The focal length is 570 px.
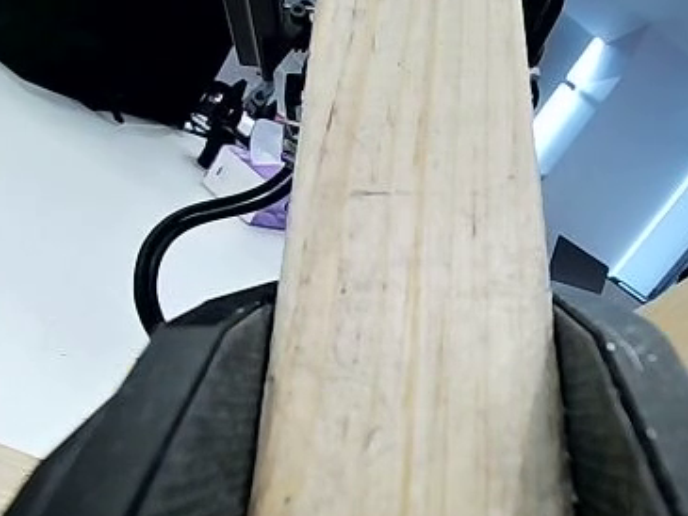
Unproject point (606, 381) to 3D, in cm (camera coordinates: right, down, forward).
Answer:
(2.9, 1.4, 6.0)

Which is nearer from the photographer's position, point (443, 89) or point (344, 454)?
point (344, 454)

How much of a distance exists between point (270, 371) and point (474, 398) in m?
0.028

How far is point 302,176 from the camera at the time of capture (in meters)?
0.096

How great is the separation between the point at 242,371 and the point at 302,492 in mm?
17

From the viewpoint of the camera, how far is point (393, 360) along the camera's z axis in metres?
0.078

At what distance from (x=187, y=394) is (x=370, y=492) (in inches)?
0.99

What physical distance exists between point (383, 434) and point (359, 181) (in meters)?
0.040

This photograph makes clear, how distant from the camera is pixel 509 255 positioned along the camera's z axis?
0.271 feet

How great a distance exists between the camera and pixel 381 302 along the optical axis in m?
0.082

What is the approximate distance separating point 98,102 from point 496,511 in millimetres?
820

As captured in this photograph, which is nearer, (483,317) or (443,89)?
(483,317)

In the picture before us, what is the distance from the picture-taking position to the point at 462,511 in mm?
68

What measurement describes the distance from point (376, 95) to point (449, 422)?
0.194 feet

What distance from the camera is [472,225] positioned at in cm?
8.7

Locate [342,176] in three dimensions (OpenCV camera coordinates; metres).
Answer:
(0.000, -0.013, 0.094)

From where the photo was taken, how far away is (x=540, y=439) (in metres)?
0.069

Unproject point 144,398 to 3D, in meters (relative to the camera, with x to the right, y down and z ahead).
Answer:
(-0.021, 0.015, 0.065)

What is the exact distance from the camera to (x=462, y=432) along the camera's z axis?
0.236 feet

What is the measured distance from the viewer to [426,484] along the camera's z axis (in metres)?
0.069

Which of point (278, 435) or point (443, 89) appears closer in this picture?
point (278, 435)
